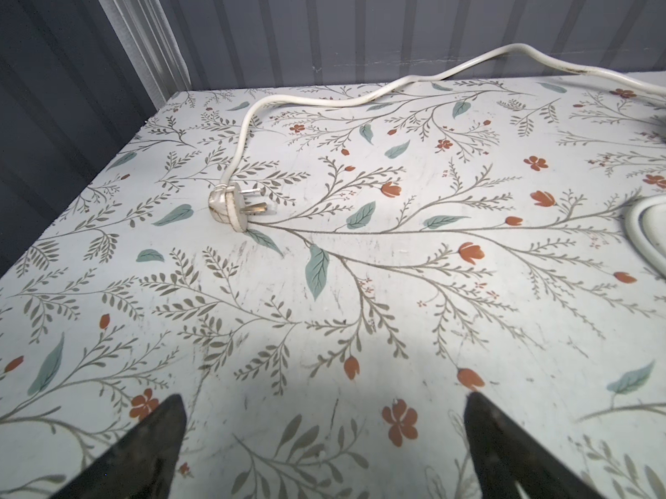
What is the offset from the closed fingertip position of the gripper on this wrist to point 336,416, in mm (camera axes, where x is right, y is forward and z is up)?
(5, 39, -23)

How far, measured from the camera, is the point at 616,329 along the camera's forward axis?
0.146 meters

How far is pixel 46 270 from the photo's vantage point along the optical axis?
201 millimetres

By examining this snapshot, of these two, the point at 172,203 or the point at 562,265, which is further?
the point at 172,203

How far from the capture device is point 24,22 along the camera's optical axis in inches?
9.49

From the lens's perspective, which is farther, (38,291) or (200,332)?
(38,291)

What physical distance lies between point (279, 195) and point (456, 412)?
0.179 meters

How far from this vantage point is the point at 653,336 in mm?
143

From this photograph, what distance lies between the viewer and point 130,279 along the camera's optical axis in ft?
0.624

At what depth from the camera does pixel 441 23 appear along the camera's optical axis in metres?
0.327

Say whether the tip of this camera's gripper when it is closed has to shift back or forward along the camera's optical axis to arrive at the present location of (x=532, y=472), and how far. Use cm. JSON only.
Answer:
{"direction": "back", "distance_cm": 3.0}

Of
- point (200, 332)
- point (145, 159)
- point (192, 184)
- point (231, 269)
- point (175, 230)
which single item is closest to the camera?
point (200, 332)

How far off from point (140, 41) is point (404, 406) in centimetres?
47.1

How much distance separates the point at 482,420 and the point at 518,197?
174 mm

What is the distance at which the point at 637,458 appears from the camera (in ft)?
0.382

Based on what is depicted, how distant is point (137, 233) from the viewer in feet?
0.710

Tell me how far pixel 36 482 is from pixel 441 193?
27.5cm

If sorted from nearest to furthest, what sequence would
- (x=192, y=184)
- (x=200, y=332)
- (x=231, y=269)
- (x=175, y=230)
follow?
1. (x=200, y=332)
2. (x=231, y=269)
3. (x=175, y=230)
4. (x=192, y=184)

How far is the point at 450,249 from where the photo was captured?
0.185 meters

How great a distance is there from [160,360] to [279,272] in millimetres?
81

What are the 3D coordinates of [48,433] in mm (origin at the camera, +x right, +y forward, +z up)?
(-143, 137, -86)

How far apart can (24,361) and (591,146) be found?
1.392ft

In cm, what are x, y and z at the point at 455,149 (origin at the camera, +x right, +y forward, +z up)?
(10.5, 24.6, 8.0)

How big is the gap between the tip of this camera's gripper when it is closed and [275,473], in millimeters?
54

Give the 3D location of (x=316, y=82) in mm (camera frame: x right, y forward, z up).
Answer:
(-23, 391, 218)

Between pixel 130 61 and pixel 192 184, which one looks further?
pixel 130 61

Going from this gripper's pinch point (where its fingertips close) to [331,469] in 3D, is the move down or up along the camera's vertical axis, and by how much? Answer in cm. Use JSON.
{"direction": "down", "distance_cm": 3.8}
